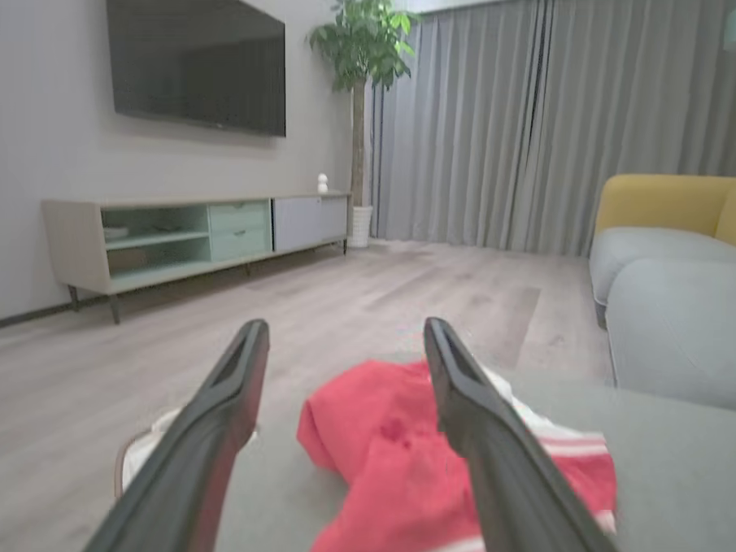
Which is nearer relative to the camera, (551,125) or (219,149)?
(219,149)

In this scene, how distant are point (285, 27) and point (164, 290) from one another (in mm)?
1855

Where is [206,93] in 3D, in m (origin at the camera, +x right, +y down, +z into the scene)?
(-0.863, -0.983, 2.123)

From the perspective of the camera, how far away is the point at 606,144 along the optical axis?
3.27 metres

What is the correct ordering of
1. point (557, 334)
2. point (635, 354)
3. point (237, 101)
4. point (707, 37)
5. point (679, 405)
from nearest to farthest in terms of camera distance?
point (679, 405), point (635, 354), point (557, 334), point (237, 101), point (707, 37)

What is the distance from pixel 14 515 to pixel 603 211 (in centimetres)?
309.9

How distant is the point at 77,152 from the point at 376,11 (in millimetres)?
2382

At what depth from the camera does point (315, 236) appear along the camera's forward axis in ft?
9.06

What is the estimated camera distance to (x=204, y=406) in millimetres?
71

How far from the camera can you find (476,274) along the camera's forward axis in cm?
269.2

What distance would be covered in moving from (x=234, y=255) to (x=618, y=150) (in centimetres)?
303.9

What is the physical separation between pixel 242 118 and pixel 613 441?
8.202ft

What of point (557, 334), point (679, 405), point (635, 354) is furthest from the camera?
point (557, 334)

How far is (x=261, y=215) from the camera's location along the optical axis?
2.25 meters

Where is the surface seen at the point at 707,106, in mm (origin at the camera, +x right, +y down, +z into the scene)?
(2440, -1225, 2968)

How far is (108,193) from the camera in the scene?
5.962ft

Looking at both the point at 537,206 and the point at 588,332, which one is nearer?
the point at 588,332

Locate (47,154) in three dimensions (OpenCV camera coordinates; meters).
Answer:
(-1.333, -0.509, 1.571)

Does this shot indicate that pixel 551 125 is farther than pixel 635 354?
Yes

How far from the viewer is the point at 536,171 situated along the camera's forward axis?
352.4 centimetres

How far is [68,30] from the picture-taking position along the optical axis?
5.177ft

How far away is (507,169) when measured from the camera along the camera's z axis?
3.62 meters

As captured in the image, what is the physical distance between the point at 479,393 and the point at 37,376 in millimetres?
1534
